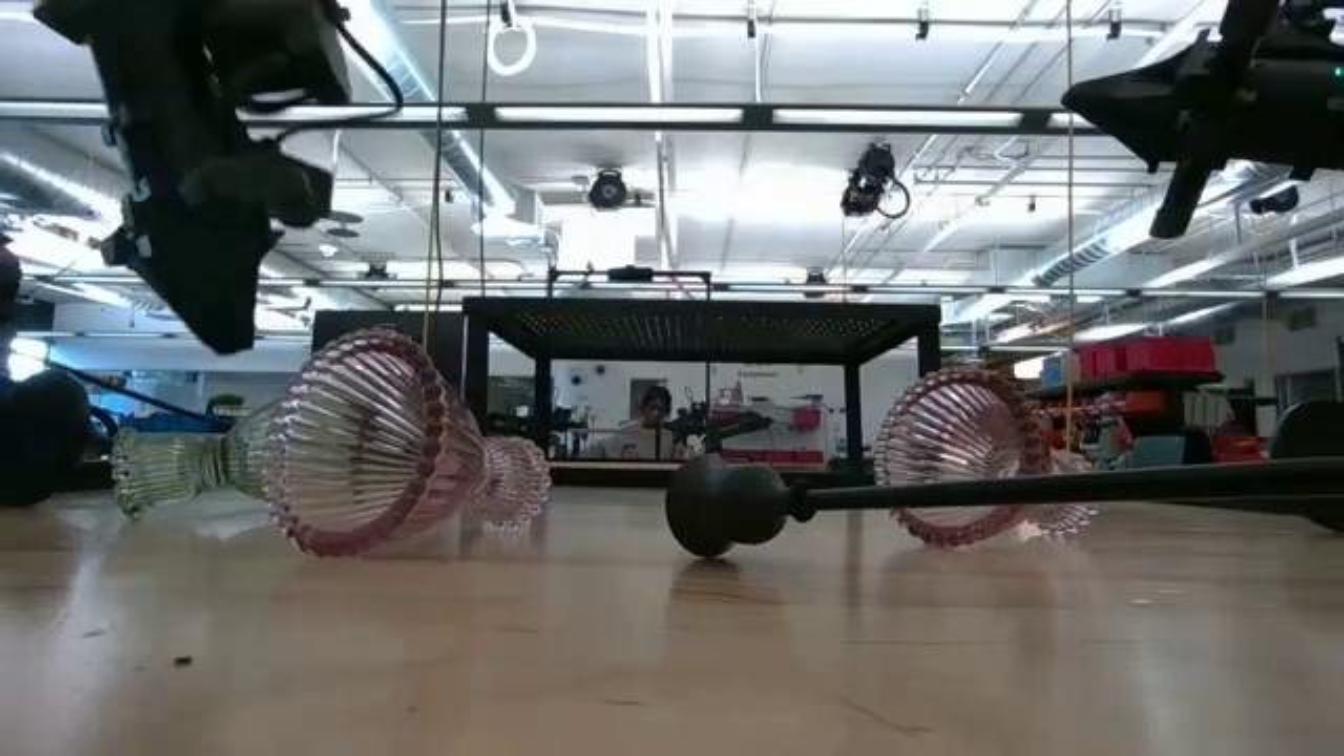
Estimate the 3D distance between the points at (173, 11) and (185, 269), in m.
0.153
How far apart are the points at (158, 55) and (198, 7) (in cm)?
3.9
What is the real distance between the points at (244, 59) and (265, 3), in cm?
3.5
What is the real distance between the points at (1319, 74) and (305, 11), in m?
0.581
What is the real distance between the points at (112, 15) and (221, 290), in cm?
16.1
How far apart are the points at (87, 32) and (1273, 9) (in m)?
0.660
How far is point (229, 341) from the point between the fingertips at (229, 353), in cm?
2.1
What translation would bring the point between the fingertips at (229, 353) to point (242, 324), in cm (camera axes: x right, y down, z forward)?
1.6, -1.8, -1.3
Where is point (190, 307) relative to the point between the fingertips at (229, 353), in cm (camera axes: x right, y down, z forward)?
-2.4, -2.9, -0.2
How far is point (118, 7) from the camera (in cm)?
38.5
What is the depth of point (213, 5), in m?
0.397
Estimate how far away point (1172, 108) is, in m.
0.415
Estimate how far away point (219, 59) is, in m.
0.409
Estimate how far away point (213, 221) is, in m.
0.388
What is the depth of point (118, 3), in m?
0.387
